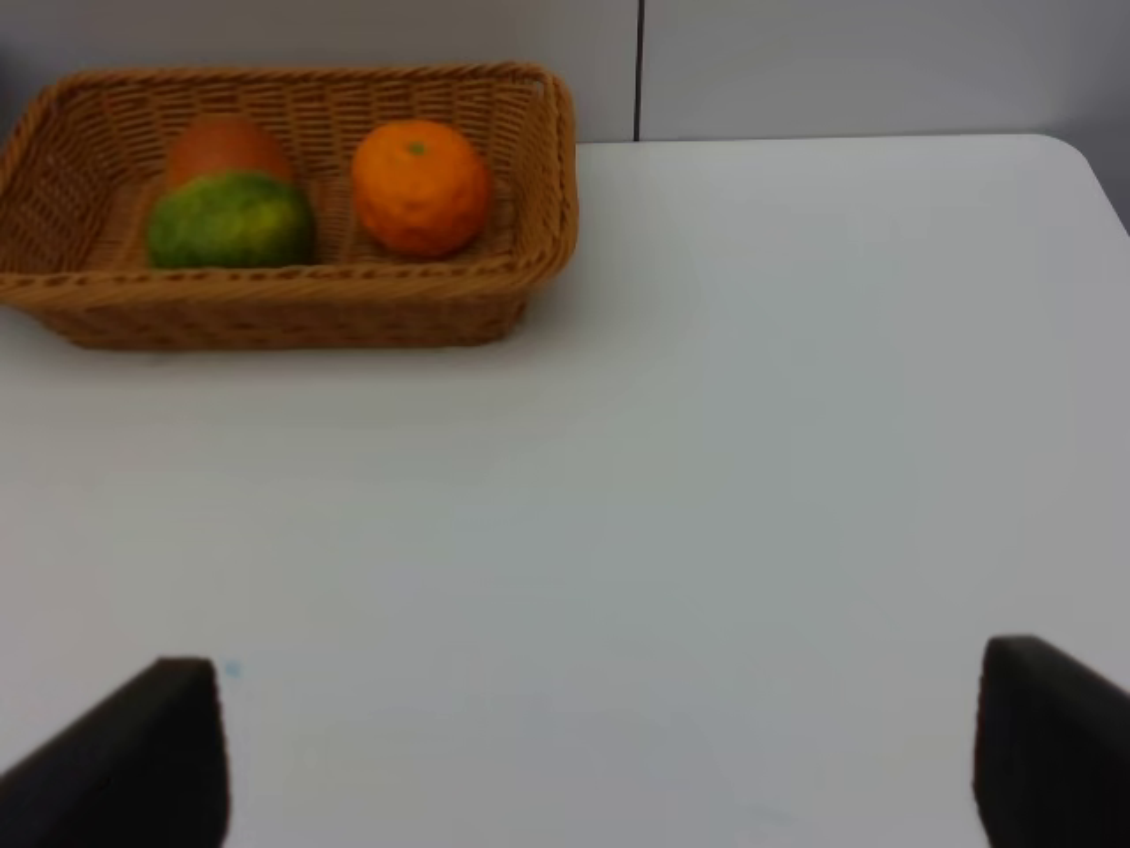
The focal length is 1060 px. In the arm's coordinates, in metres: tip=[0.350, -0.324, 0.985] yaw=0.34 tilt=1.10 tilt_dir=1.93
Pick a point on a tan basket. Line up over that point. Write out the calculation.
Tan basket: at (301, 301)
Where the gripper would land: below the picture
Gap right in the picture ≈ -0.128 m
Gap up in the picture ≈ 0.303 m
Picture right, in the arm's axes = (cos(yaw), sin(yaw)) = (cos(0.34), sin(0.34)) = (0.943, 0.333)
Picture up, in the arm's axes = (-sin(yaw), cos(yaw)) = (-0.333, 0.943)
Move = gap right × picture right + gap up × picture up = -0.128 × (0.943, 0.333) + 0.303 × (-0.333, 0.943) = (-0.222, 0.243) m
Goal = tip + move = (0.350, -0.324) + (-0.222, 0.243) = (0.128, -0.081) m
Length of the move = √((-0.222)² + 0.243²) = 0.329 m
Lined up before moving (within 0.02 m)? 0.329 ≥ 0.02, so no
